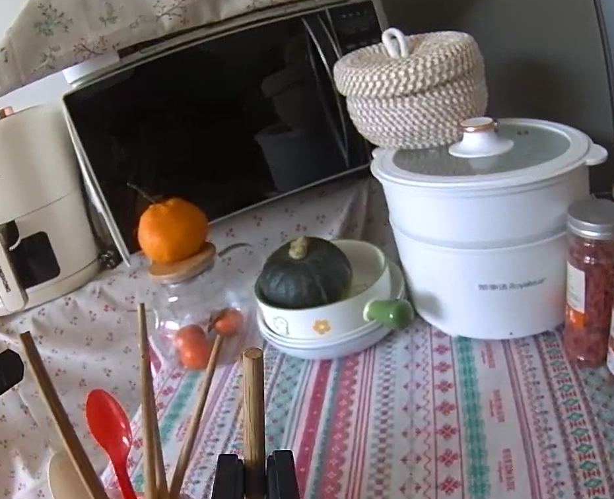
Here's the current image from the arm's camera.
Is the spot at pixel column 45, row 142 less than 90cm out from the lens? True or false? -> True
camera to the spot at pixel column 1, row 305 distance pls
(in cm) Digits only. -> 65.1
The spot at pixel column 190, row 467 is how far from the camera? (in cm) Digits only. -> 42.0
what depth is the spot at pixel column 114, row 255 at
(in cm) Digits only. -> 73.8
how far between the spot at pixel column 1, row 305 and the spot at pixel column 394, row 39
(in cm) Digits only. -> 67.3
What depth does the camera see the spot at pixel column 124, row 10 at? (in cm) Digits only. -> 53.2
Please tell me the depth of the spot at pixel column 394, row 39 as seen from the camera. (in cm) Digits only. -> 53.9
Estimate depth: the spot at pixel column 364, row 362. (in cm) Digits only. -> 51.0
